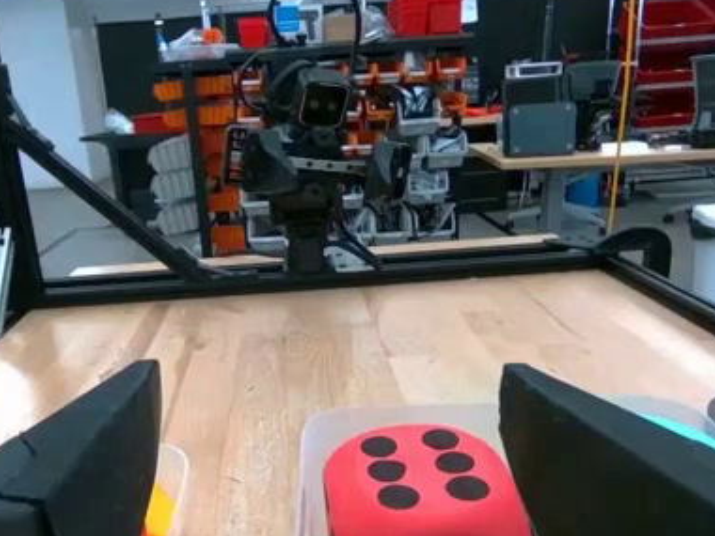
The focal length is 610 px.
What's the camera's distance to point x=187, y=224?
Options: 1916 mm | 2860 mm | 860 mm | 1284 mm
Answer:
2860 mm
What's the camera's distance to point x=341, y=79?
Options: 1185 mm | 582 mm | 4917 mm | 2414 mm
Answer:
582 mm
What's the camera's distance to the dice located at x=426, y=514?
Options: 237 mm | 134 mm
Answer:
237 mm
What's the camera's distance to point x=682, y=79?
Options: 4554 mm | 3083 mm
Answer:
4554 mm
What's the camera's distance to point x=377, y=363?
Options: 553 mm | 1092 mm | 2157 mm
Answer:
553 mm
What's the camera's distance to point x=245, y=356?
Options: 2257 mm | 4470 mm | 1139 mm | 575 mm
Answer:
575 mm
